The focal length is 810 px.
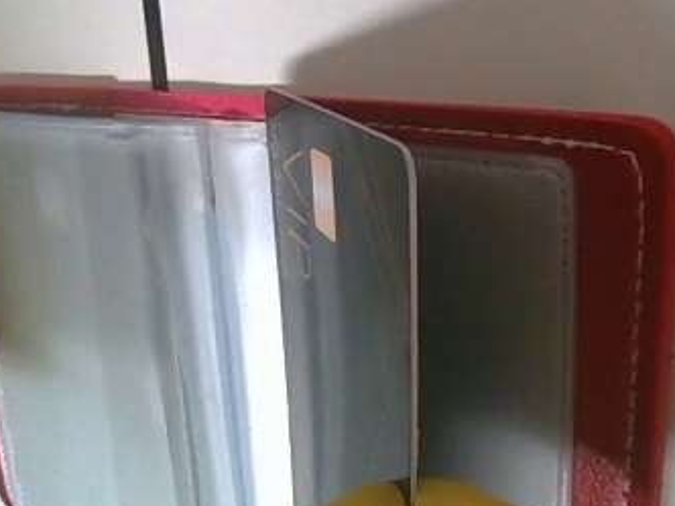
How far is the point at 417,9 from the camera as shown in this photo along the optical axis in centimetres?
10.8

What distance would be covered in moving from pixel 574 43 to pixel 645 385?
0.043m

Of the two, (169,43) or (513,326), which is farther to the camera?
(169,43)

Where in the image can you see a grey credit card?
(350, 326)

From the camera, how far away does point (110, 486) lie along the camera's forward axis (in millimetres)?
172

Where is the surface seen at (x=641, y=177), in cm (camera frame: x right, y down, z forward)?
(3.6, -0.9, 9.2)

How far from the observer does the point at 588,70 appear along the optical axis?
9.7 centimetres

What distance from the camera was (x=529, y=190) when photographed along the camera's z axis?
0.322 feet

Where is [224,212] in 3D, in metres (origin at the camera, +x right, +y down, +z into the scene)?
(-0.018, -0.007, 0.131)

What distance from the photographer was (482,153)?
0.102 m

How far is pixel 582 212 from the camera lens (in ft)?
0.312

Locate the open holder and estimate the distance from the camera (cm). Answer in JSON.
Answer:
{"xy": [639, 287], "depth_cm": 9.4}

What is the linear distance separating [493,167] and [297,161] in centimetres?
3.0

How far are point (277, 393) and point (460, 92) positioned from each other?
2.31 inches

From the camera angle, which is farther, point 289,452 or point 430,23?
point 289,452

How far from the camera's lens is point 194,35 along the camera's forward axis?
0.133m

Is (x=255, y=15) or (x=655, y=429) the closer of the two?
(x=655, y=429)

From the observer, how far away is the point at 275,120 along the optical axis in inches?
4.79
